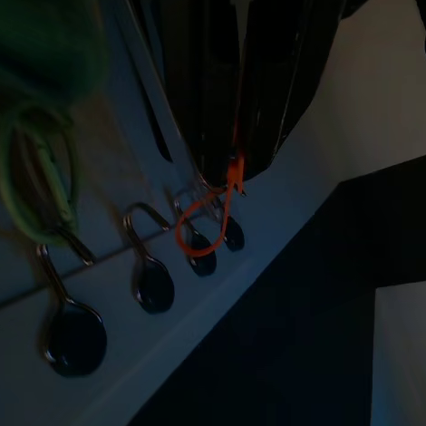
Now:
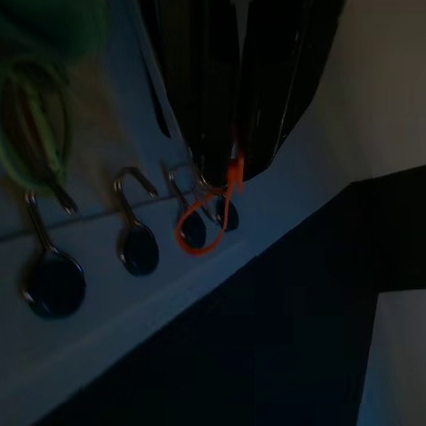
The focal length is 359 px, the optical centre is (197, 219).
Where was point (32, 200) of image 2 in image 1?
[44, 252]
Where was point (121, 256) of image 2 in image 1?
[138, 296]
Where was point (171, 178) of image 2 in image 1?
[177, 204]
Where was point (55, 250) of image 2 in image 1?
[72, 301]
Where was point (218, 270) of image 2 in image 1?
[230, 293]
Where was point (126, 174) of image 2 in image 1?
[135, 209]
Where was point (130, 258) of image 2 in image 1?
[146, 296]
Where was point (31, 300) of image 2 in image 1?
[52, 360]
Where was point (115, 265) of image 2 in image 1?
[132, 306]
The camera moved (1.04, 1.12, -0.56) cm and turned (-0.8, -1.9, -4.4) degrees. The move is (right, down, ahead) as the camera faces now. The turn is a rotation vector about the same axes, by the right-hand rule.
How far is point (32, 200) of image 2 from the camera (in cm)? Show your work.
Match in image 1: (44, 252)
Lens distortion: small
With the camera's turn undone = (44, 252) rotated by (0.8, 1.9, 4.4) degrees = (56, 235)
Disparity in y = 235 − 200 = 35 px
Pixels from centre = 235 − 219 = 16 px
Depth = (focal length × move down − pixels from centre × move ahead) ÷ disparity = (359 × 1.12 − 16 × (-0.56)) ÷ 35 = (402.08 − (-8.96)) ÷ 35 = 411.04 ÷ 35 = 11.7 cm
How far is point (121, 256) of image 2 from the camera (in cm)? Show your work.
Match in image 1: (138, 296)
Lens distortion: small
With the camera's turn undone = (138, 296) rotated by (0.8, 1.9, 4.4) degrees = (145, 286)
Disparity in y = 286 − 256 = 30 px
Pixels from centre = 286 − 219 = 67 px
Depth = (focal length × move down − pixels from centre × move ahead) ÷ disparity = (359 × 1.12 − 67 × (-0.56)) ÷ 30 = (402.08 − (-37.52)) ÷ 30 = 439.6 ÷ 30 = 14.7 cm
